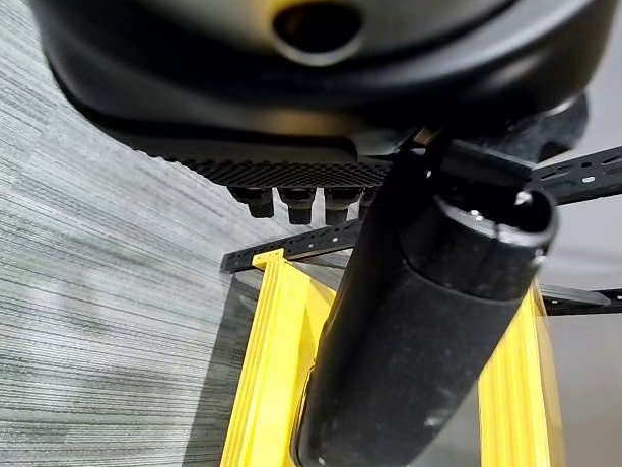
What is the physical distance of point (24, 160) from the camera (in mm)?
490

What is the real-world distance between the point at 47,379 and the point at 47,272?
0.525 ft

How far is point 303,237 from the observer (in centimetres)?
57.6

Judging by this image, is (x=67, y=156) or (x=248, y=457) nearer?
(x=248, y=457)

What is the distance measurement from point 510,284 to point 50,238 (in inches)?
24.65

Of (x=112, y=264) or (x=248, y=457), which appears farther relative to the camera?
(x=112, y=264)

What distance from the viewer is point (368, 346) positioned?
2.79 inches

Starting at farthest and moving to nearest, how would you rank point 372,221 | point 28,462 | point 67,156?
point 67,156, point 28,462, point 372,221

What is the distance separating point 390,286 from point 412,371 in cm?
2.3

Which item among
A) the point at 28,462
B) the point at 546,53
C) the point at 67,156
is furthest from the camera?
the point at 67,156

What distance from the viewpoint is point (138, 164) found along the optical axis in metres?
0.613

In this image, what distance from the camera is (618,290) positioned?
53.5 cm

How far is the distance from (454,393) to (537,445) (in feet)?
0.993

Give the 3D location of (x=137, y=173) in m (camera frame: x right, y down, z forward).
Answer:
(-0.334, -0.115, 0.608)

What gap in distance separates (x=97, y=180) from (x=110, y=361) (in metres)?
0.315

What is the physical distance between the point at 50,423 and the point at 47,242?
0.274 meters

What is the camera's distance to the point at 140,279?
0.576 metres

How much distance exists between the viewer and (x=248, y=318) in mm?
729

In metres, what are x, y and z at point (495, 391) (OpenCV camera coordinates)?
(0.190, 0.163, 0.298)

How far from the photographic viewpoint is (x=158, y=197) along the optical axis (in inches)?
24.72

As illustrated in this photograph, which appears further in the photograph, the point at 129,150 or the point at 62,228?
the point at 129,150

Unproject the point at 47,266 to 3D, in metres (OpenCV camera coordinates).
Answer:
(-0.408, 0.052, 0.485)

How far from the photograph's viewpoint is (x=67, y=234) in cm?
51.1
